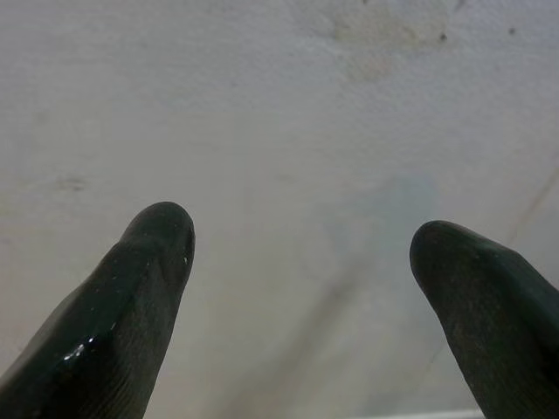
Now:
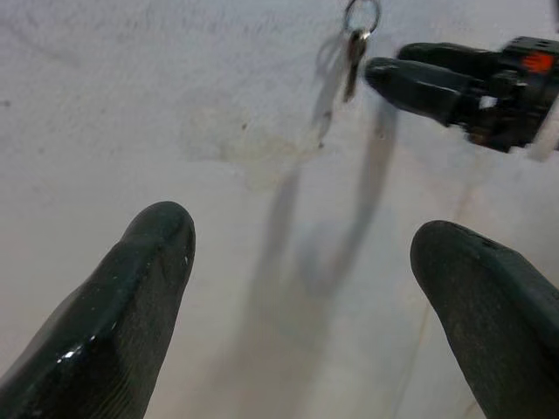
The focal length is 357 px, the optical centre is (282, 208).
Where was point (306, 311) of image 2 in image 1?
[380, 231]
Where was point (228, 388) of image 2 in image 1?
[288, 297]
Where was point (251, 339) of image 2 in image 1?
[320, 250]
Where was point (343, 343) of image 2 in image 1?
[409, 273]
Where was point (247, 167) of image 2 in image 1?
[358, 51]
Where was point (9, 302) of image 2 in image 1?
[104, 167]
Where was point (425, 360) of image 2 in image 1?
hidden
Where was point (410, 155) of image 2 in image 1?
[542, 64]
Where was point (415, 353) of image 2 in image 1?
hidden
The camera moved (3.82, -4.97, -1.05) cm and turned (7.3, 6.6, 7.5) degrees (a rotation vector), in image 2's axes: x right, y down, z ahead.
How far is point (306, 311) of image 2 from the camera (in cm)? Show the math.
Same point in image 1: (380, 231)
Lens distortion: small
Corrected for the turn = (380, 231) rotated by (-7.3, -6.6, -7.5) degrees = (343, 266)
Disparity in y = 266 - 311 = -45 px
Pixels from centre = 266 - 208 = 58 px
Depth = (focal length · move down - pixels from centre · move ahead) / disparity = (357 · (-4.97) - 58 · (-1.05)) / (-45) = (-1774.29 - (-60.9)) / (-45) = -1713.39 / (-45) = 38.1 cm
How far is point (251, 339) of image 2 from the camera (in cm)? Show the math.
Same point in image 1: (320, 250)
Lens distortion: small
Corrected for the turn = (320, 250) rotated by (-7.3, -6.6, -7.5) degrees = (287, 294)
Disparity in y = 294 - 339 = -45 px
Pixels from centre = 294 - 208 = 86 px
Depth = (focal length · move down - pixels from centre · move ahead) / disparity = (357 · (-4.97) - 86 · (-1.05)) / (-45) = (-1774.29 - (-90.3)) / (-45) = -1683.99 / (-45) = 37.4 cm
